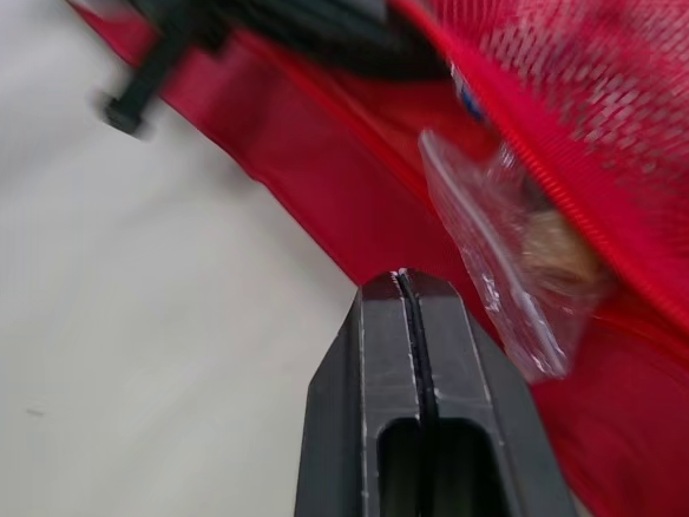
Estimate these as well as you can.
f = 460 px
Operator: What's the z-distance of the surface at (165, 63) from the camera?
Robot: The depth is 14.6 centimeters.
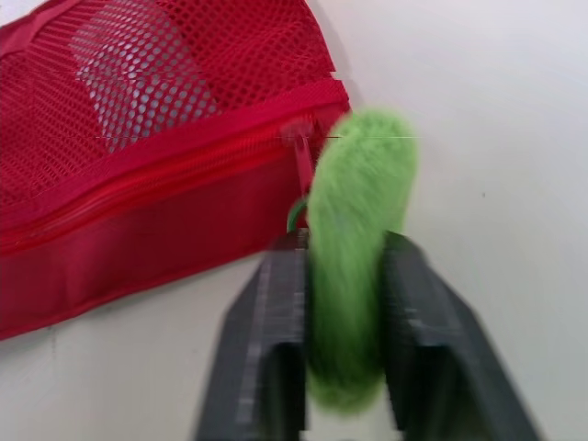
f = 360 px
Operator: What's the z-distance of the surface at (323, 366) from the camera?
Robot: The depth is 7.1 centimeters.
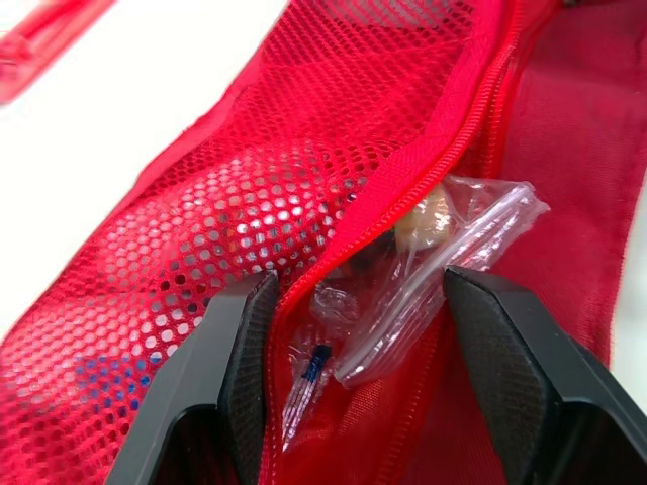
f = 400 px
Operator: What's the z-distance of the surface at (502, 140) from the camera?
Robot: The depth is 12.1 centimeters.
